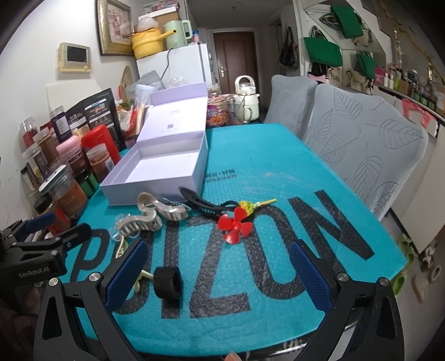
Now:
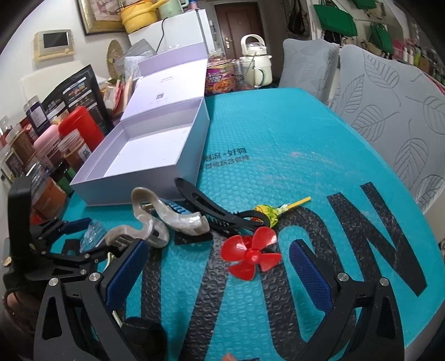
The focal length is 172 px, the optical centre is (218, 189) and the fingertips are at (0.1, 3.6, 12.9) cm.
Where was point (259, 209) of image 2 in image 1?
[240, 204]
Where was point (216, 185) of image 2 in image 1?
[214, 193]
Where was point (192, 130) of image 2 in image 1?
[198, 157]
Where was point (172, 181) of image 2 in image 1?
[177, 189]
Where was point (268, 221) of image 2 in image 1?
[247, 207]
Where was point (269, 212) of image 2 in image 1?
[247, 204]
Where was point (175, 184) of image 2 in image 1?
[180, 191]
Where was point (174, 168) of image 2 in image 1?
[184, 179]
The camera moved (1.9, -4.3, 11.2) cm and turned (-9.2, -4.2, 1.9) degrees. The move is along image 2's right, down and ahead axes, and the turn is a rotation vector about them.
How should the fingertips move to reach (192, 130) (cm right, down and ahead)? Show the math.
In image 1: (198, 157)
Lens distortion: too large to triangulate
Estimated depth ≈ 23.0 cm
Right of the camera ≈ -3.8 cm
Down from the camera ≈ -8.3 cm
Offset = (right, down, depth) − fingertips = (-3.8, -8.3, 23.0) − (0.1, 3.6, 12.9) = (-3.9, -11.9, 10.1) cm
Between the fingers? no
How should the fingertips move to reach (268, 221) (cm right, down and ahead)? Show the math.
In image 1: (247, 207)
Lens distortion: small
With the camera's turn undone = (247, 207) rotated by (9.2, 4.2, -1.9) degrees = (260, 178)
Disparity in y = 178 − 221 = -43 px
Pixels from centre = 178 − 189 = -11 px
Depth = (focal length × move down − pixels from centre × move ahead) ÷ disparity = (172 × (-4.3) − (-11) × 11.2) ÷ (-43) = (-739.6 − (-123.2)) ÷ (-43) = -616.4 ÷ (-43) = 14.3 cm
Right of the camera ≈ 4.3 cm
Down from the camera ≈ 2.8 cm
Offset = (right, down, depth) − fingertips = (4.3, 2.8, 14.3) − (0.1, 3.6, 12.9) = (4.2, -0.8, 1.4) cm
Between the fingers? no
